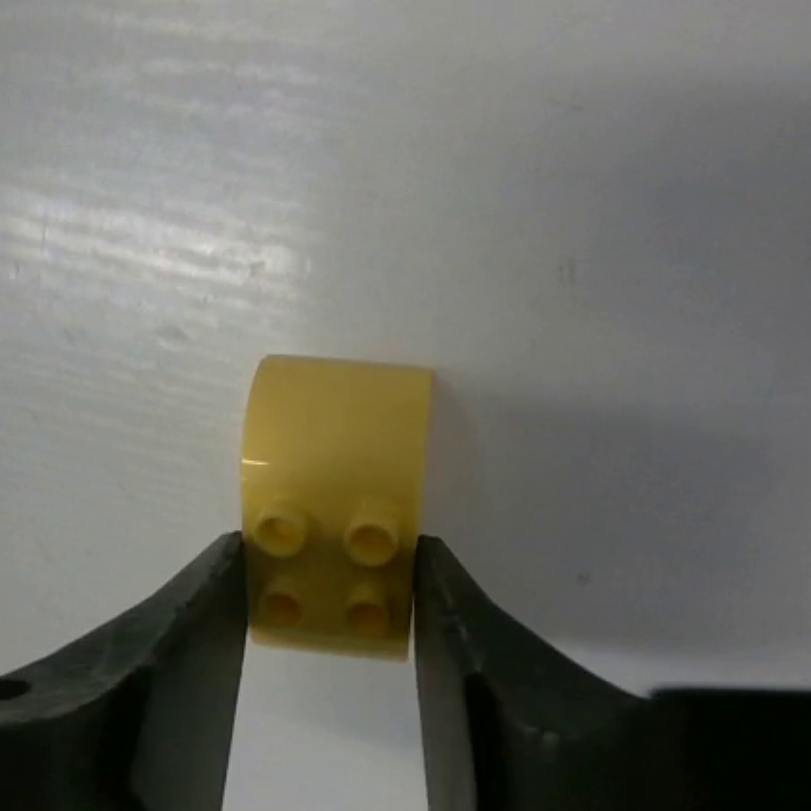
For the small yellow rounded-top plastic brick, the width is 3.0cm.
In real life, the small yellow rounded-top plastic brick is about 5.2cm long.
